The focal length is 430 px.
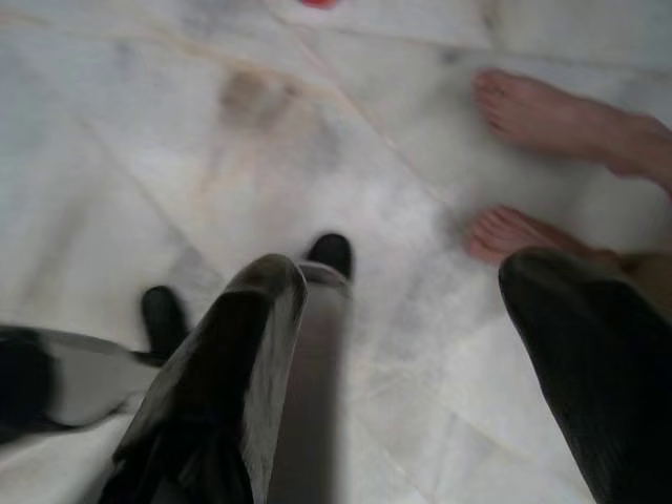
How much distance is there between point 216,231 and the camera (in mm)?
655

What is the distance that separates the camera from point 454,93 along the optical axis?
2.036 feet

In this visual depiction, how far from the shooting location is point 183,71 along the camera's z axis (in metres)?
0.65

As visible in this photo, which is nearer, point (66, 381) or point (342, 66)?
point (66, 381)

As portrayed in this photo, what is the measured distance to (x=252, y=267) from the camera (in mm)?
91

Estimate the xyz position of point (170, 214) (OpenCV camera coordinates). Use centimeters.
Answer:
(-25.3, -5.1, 65.6)

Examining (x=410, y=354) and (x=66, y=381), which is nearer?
(x=66, y=381)

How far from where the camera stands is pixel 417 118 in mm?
630

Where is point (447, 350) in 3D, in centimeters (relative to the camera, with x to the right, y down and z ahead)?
(17.4, 15.9, 66.1)

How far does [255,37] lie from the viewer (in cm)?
63.7

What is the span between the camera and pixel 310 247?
0.65 m

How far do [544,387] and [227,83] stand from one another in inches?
25.77

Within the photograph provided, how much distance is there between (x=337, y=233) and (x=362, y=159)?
118 mm

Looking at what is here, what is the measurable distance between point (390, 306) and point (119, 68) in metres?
0.55

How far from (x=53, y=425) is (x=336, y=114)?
504mm

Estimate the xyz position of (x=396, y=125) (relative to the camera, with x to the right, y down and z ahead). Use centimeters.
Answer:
(9.1, -18.1, 63.2)

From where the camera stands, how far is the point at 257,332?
0.216 feet

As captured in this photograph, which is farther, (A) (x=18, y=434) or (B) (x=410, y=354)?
(B) (x=410, y=354)

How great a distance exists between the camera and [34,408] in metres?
0.33

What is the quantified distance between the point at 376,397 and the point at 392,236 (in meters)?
0.25

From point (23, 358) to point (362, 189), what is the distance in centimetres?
45.6
